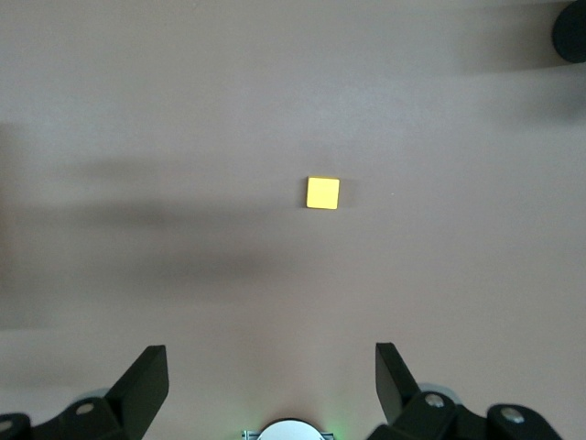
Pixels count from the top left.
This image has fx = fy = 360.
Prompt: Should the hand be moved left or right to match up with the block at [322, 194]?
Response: right

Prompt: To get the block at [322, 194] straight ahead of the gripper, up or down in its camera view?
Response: up

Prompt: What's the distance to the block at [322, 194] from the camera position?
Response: 58.3 centimetres

